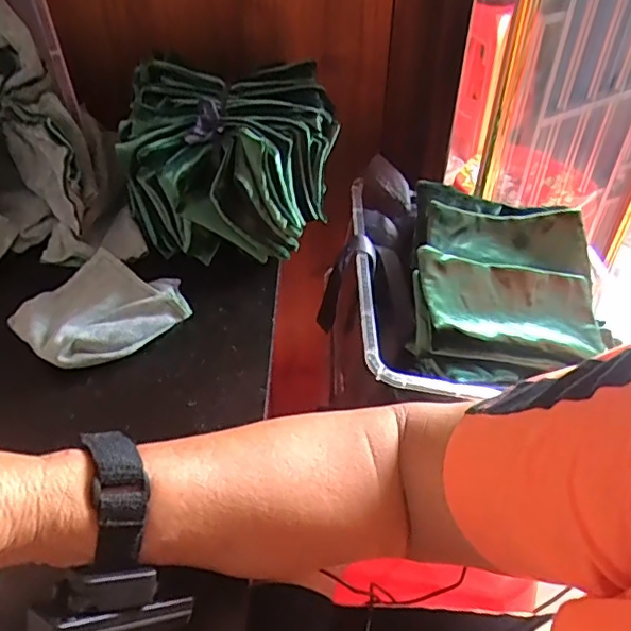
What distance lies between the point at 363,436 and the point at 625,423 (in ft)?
0.47

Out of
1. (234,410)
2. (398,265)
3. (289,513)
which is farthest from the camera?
(398,265)

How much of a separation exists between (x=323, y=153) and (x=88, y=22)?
26.3 cm

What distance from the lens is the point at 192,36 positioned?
1.969ft

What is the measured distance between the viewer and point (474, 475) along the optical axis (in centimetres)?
29.8

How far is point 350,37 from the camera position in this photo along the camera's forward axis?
638 millimetres

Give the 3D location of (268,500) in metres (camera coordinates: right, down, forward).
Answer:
(-0.024, 0.095, 0.301)

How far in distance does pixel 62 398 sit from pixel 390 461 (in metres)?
0.24

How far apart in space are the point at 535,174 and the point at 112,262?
1015 mm

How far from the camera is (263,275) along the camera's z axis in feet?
1.70

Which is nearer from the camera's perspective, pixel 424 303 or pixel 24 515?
pixel 24 515

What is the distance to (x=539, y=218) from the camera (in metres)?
0.60

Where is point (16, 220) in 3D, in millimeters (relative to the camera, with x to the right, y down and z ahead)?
(-269, -85, 531)

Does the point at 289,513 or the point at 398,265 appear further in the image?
the point at 398,265

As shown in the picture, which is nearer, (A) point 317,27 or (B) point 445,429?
(B) point 445,429

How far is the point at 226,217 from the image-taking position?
19.07 inches

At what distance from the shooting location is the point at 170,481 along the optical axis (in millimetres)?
286

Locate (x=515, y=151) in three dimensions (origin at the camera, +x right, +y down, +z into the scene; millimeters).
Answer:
(404, -331, 1191)

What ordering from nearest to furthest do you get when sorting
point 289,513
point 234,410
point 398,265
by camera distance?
point 289,513 → point 234,410 → point 398,265

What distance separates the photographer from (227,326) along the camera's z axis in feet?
1.55

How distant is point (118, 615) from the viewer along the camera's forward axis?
26.5 cm

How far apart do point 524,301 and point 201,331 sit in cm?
28.2

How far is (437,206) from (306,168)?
0.14 meters
